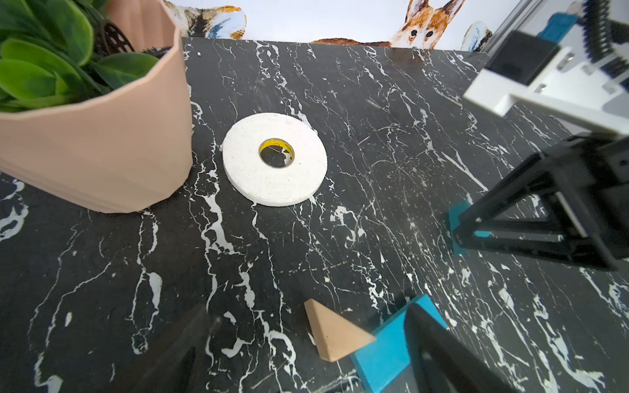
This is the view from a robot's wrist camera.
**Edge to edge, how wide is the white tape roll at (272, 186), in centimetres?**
approx. 11.8 cm

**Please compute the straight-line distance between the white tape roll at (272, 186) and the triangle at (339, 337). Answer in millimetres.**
approx. 142 mm

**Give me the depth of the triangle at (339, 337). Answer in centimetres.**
approx. 16.2 cm

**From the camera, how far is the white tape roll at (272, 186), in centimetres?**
approx. 23.3 cm

